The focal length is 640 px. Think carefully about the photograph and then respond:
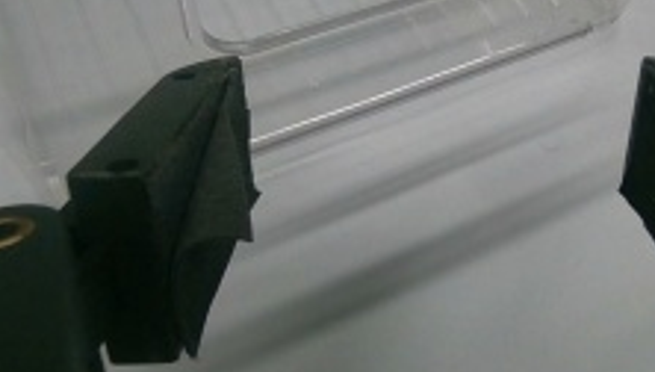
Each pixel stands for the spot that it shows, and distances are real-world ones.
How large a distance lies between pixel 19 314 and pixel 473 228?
0.332 feet

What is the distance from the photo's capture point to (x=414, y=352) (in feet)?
0.436

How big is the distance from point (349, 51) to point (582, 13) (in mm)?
69

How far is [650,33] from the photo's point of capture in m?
0.173

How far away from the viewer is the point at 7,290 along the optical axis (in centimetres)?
6.8

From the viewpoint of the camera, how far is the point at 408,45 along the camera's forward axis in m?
0.164

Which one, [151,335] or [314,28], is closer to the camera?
[151,335]

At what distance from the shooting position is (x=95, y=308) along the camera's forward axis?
0.079 metres

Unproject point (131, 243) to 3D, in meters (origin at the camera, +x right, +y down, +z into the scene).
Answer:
(-0.022, 0.007, 0.078)

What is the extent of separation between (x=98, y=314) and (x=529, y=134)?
0.112 m

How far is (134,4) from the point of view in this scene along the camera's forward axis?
0.166 m

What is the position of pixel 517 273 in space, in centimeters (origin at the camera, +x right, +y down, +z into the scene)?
(4.3, 2.0, 14.1)

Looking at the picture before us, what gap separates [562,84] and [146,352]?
0.125 m

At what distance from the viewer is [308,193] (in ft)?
0.483

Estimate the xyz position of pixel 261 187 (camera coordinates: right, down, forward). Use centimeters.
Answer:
(-1.4, 0.0, 14.8)

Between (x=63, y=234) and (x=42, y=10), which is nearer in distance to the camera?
(x=63, y=234)

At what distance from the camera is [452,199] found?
14.8 centimetres

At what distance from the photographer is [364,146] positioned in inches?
6.01

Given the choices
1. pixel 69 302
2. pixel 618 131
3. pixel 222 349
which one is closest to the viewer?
pixel 69 302

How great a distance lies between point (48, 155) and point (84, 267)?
7.8cm

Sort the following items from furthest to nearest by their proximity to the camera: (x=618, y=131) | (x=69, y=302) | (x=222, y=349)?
(x=618, y=131) > (x=222, y=349) > (x=69, y=302)

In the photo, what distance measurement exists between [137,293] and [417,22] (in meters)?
0.114

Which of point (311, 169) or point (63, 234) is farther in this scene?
point (311, 169)
